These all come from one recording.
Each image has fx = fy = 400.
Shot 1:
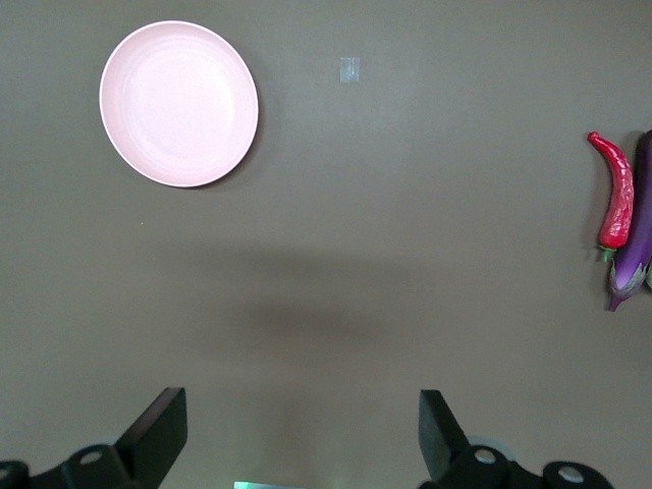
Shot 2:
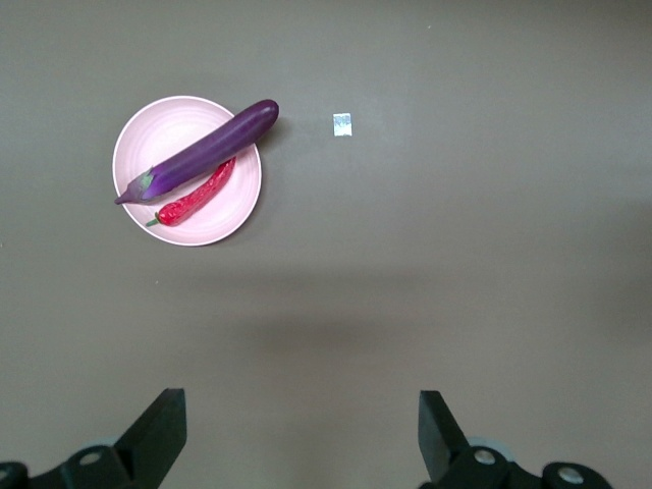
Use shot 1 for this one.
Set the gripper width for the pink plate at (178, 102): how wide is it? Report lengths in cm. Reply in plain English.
That'd be about 20.1 centimeters.
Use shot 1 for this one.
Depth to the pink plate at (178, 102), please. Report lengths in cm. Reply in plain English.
That's 51.1 centimeters.
